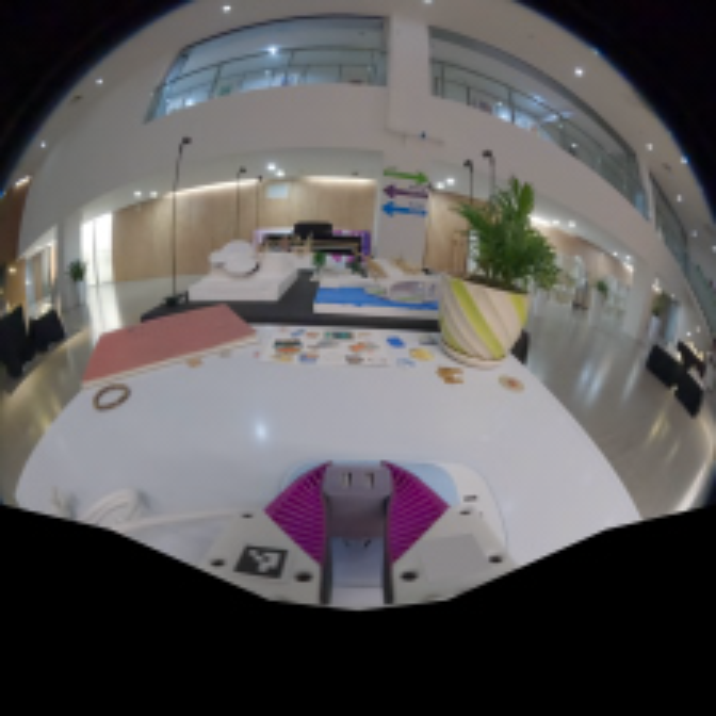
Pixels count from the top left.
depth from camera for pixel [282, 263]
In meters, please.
1.05
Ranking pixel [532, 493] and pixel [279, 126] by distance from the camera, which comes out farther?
pixel [279, 126]
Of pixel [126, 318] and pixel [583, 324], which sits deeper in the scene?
pixel [583, 324]
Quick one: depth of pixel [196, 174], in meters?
3.27
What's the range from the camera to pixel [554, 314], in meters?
4.82
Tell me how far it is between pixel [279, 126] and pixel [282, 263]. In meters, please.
3.05
